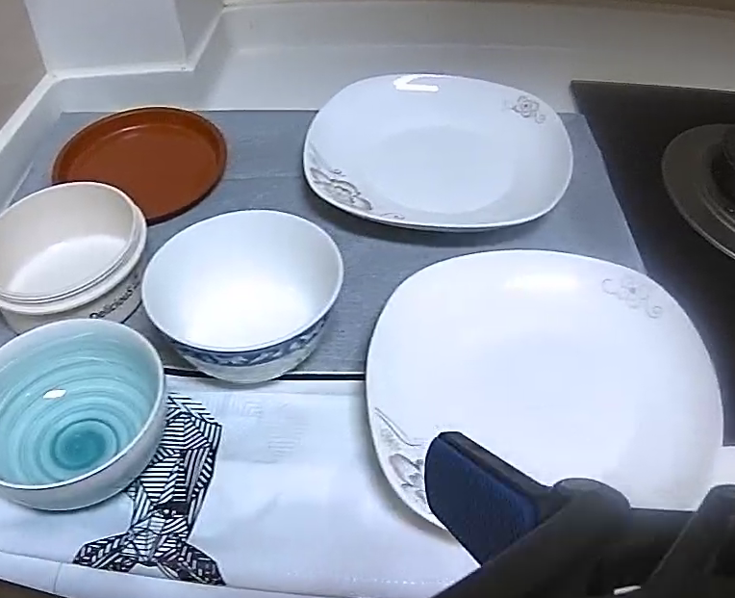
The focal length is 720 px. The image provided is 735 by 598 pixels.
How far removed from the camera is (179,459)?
39.7 cm

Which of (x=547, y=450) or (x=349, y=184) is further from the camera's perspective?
(x=349, y=184)

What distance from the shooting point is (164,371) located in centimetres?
40.4

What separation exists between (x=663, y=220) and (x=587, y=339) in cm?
12.7

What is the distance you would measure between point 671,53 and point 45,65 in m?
0.65

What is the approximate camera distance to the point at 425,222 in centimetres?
49.1

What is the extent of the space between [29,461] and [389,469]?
8.56 inches

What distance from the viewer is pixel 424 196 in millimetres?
537

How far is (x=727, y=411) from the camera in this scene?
402 millimetres

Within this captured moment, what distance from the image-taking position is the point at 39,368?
42.6 cm

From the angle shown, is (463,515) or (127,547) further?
(127,547)

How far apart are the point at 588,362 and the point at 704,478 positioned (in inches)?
4.35

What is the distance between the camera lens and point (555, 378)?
43.8 cm

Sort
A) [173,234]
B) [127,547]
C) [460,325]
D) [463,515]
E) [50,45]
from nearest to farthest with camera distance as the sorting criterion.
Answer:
[463,515] < [127,547] < [460,325] < [173,234] < [50,45]

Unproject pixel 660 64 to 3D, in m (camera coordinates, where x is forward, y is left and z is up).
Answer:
(0.679, -0.320, 0.236)

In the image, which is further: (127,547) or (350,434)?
(350,434)

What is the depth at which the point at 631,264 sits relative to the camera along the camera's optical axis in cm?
47.4

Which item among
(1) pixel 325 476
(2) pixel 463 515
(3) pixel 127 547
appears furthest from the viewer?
(1) pixel 325 476

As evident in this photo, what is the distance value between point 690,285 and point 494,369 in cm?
16.0

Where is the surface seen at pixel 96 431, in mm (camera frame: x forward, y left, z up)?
(413, 165, -84)

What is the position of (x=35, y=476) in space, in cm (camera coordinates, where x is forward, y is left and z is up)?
(38.4, 19.5, -11.0)

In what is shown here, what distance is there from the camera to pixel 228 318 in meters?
0.44

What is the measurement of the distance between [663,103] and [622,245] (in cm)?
22.2
